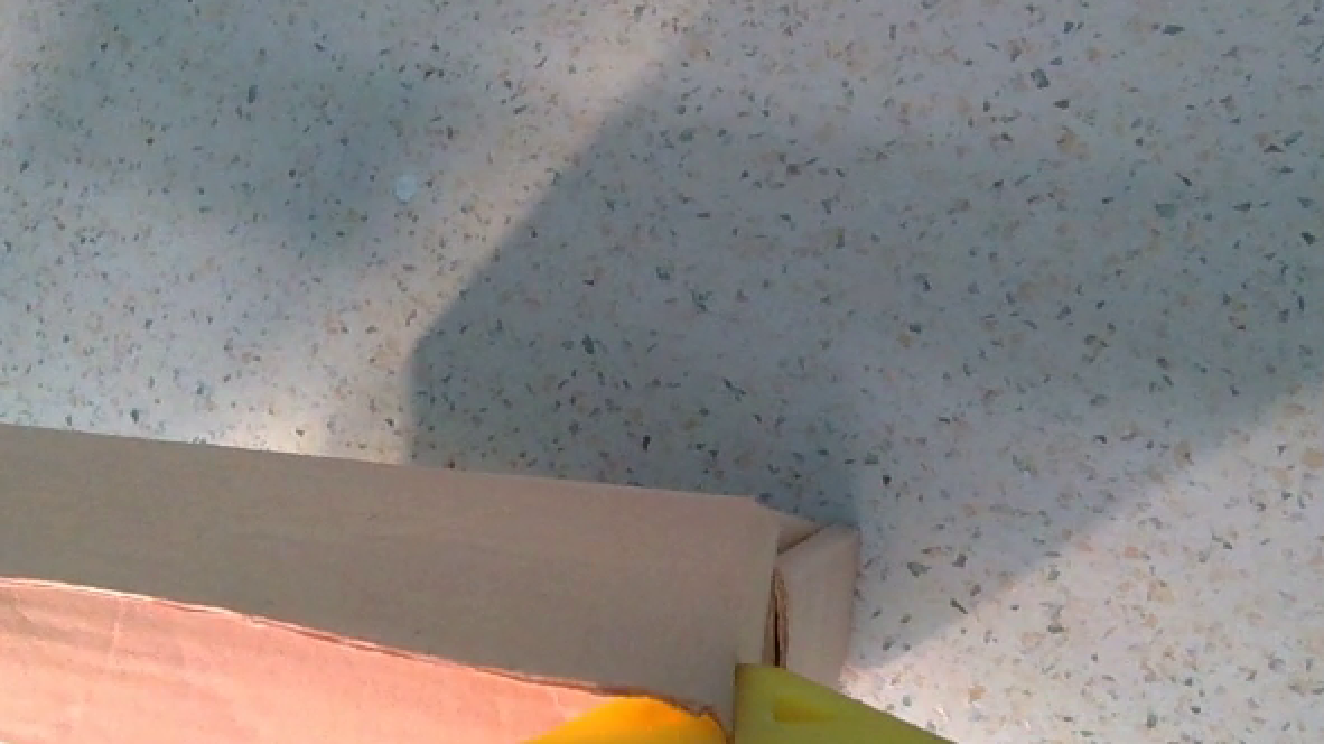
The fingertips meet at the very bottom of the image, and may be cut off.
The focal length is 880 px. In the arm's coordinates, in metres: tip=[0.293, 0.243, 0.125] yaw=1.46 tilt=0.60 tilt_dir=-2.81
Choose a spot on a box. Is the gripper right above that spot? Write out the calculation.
Box: at (301, 633)
Where the gripper would land: (871, 576)
Gap right in the picture ≈ -0.045 m
Gap up in the picture ≈ 0.009 m (measured parallel to the ground, though from here the point appears below the landing spot)
Picture right, in the arm's axes = (cos(yaw), sin(yaw)) = (cos(1.46), sin(1.46)) = (0.111, 0.994)
Picture up, in the arm's axes = (-sin(yaw), cos(yaw)) = (-0.994, 0.111)
Move = gap right × picture right + gap up × picture up = -0.045 × (0.111, 0.994) + 0.009 × (-0.994, 0.111) = (-0.014, -0.044) m
Target = tip + move = (0.293, 0.243) + (-0.014, -0.044) = (0.279, 0.199) m
Distance to move = √((-0.014)² + (-0.044)²) = 0.046 m
Lined up (within 0.02 m)? 0.046 ≥ 0.02, so no
